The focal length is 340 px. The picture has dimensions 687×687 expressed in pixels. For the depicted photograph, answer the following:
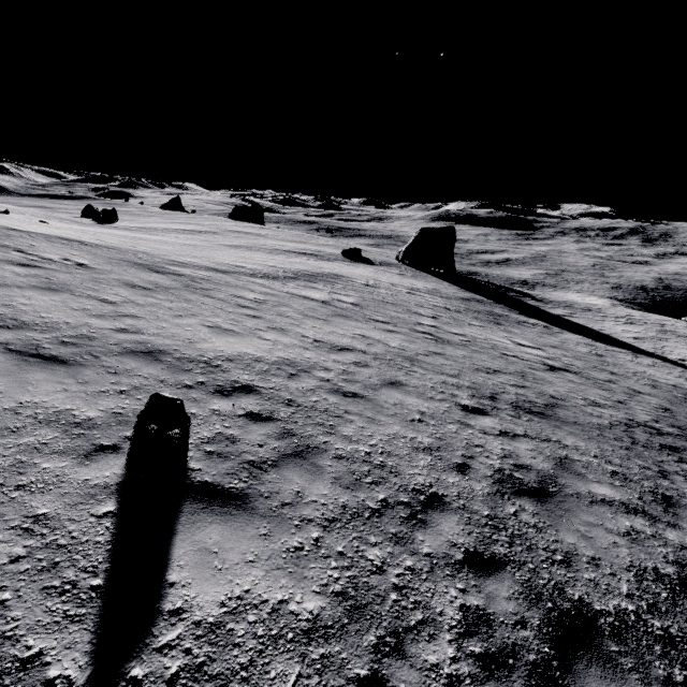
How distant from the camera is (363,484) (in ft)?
17.9

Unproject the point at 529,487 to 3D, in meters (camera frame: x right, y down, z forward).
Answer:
(3.53, 2.74, 6.51)

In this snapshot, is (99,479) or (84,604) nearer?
(84,604)

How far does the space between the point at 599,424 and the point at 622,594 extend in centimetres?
677

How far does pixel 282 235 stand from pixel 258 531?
6139 centimetres

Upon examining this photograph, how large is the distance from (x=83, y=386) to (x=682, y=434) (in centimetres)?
1676

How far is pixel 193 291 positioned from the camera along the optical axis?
12.5 m

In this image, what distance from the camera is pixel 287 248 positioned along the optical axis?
41.6m

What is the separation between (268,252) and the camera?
34156mm

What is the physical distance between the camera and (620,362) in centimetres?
2109

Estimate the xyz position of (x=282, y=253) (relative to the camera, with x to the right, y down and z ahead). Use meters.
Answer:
(-6.27, -9.26, 35.50)

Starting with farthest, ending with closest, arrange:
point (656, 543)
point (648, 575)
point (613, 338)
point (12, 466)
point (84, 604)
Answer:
point (613, 338) > point (656, 543) > point (648, 575) > point (12, 466) > point (84, 604)

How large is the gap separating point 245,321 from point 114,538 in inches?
306

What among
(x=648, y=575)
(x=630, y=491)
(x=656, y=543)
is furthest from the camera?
(x=630, y=491)

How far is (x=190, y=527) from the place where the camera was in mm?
3994

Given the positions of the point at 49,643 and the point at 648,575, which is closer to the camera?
the point at 49,643

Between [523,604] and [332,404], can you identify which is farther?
[332,404]

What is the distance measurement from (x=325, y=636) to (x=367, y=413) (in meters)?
4.37

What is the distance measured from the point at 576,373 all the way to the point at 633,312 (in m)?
36.8

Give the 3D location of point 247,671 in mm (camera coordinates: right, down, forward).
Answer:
(-820, 2799, 2932)

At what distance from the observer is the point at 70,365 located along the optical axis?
6.14 meters

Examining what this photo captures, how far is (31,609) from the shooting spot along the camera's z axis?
9.50ft

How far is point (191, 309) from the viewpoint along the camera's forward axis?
10.6 metres
